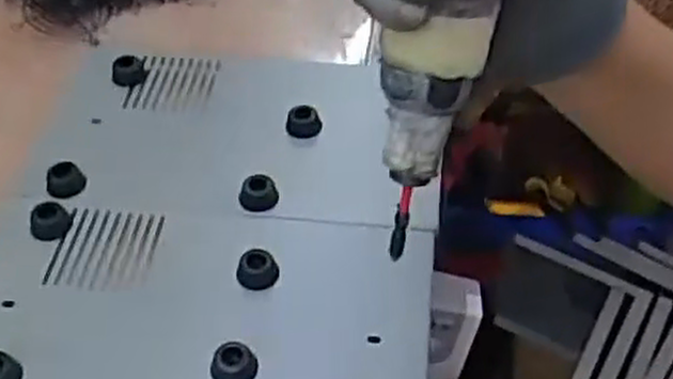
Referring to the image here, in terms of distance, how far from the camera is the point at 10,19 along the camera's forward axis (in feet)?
2.21

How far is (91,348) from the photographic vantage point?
0.47 m

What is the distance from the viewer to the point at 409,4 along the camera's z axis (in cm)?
30.3

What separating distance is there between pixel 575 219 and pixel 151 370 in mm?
656

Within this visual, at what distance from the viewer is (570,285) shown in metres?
0.94

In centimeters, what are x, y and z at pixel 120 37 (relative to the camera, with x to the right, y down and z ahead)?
(-17.1, -12.0, 68.1)

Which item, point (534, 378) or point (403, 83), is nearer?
point (403, 83)

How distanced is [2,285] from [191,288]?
4.26 inches

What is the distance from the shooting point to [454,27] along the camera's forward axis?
313 mm

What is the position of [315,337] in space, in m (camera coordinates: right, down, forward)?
(-0.012, 0.083, 0.476)

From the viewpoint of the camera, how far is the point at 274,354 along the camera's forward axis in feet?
1.54

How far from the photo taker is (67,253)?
0.51 m

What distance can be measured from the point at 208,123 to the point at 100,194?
0.10 metres

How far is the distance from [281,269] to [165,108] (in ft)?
0.57

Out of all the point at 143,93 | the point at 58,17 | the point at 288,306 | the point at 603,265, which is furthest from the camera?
the point at 603,265

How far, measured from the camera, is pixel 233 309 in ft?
1.60

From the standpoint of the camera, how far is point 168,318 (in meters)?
0.49

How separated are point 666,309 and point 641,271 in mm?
46

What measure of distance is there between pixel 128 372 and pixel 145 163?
15.4cm

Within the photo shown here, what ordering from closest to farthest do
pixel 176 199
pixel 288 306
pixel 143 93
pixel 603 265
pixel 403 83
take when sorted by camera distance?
pixel 403 83 → pixel 288 306 → pixel 176 199 → pixel 143 93 → pixel 603 265

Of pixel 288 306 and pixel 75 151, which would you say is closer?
pixel 288 306

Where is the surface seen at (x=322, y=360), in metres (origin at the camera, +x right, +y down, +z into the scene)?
(-0.008, 0.094, 0.467)

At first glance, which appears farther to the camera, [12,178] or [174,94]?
[174,94]
